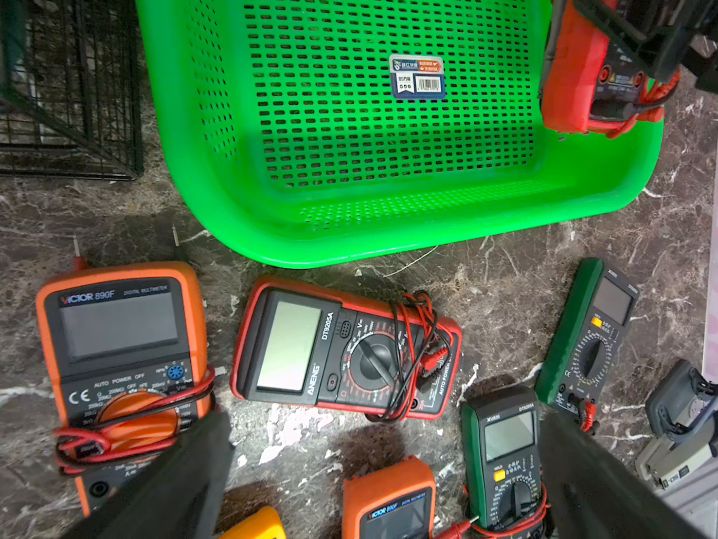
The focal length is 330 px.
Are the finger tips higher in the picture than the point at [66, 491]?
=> yes
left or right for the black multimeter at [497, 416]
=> right
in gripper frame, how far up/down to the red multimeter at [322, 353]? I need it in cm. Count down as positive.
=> 9.5
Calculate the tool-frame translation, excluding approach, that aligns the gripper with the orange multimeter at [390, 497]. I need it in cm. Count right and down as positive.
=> 0.4, 20.3
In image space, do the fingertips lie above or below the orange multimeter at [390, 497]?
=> above
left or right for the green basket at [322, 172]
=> left
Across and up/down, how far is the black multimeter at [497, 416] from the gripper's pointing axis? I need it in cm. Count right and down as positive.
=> 11.3, 20.4
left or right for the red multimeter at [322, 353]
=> left
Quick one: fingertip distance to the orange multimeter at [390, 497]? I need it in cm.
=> 22.2
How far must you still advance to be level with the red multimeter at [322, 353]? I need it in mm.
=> 128
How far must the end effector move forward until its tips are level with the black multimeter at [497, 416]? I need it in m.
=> 0.159
